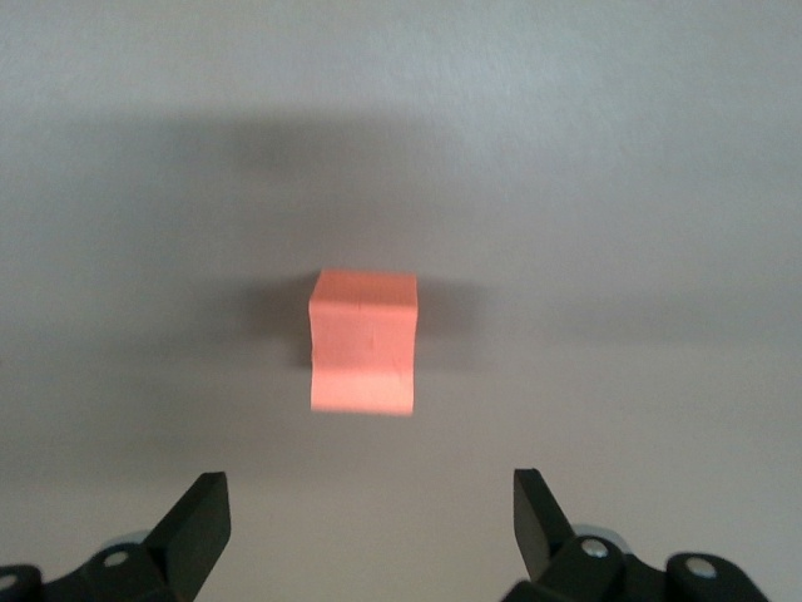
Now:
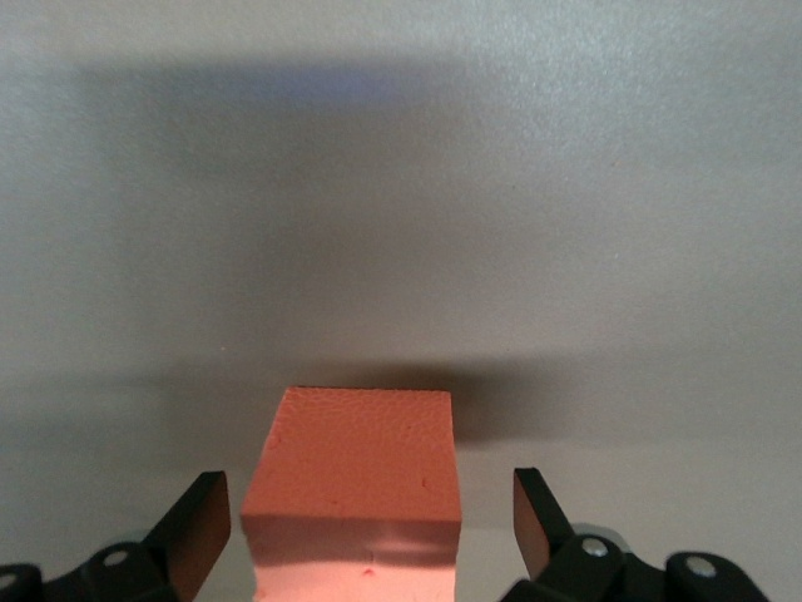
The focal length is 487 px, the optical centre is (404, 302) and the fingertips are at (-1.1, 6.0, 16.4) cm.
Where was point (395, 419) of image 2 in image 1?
[384, 285]
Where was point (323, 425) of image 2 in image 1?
[347, 283]
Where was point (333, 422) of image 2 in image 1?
[352, 282]
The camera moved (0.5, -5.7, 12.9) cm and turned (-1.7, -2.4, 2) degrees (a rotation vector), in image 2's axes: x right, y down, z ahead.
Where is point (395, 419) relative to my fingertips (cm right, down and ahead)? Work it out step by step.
Match in image 1: (384, 285)
Lens distortion: small
With the camera's turn undone = (384, 285) rotated by (1.7, 2.4, -2) degrees = (404, 271)
Disparity in y = 271 - 419 = -148 px
Pixels from centre = 271 - 302 = -31 px
Depth = (focal length · move down - pixels from centre · move ahead) / disparity = (487 · (-5.7) - (-31) · 12.9) / (-148) = (-2775.9 - (-399.9)) / (-148) = -2376 / (-148) = 16.1 cm
Right of the camera = (x - centre x) · depth / focal length = (395 - 404) · 16.1 / 487 = -0.3 cm
Down from the camera = (y - centre y) · depth / focal length = (419 - 302) · 16.1 / 487 = 3.9 cm
From the fingertips = (right, down, depth) - fingertips = (-0.3, 3.9, 16.1) - (-1.1, 6.0, 16.4) = (0.8, -2.1, -0.3) cm
Between the fingers? no
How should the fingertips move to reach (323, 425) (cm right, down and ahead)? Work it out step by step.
Match in image 1: (347, 283)
Lens distortion: small
With the camera's turn undone = (347, 283) rotated by (1.7, 2.4, -2) degrees = (367, 270)
Disparity in y = 270 - 425 = -155 px
Pixels from centre = 270 - 302 = -32 px
Depth = (focal length · move down - pixels from centre · move ahead) / disparity = (487 · (-5.7) - (-32) · 12.9) / (-155) = (-2775.9 - (-412.8)) / (-155) = -2363.1 / (-155) = 15.2 cm
Right of the camera = (x - centre x) · depth / focal length = (323 - 404) · 15.2 / 487 = -2.5 cm
Down from the camera = (y - centre y) · depth / focal length = (425 - 302) · 15.2 / 487 = 3.8 cm
From the fingertips = (right, down, depth) - fingertips = (-2.5, 3.8, 15.2) - (-1.1, 6.0, 16.4) = (-1.4, -2.2, -1.2) cm
Between the fingers? no
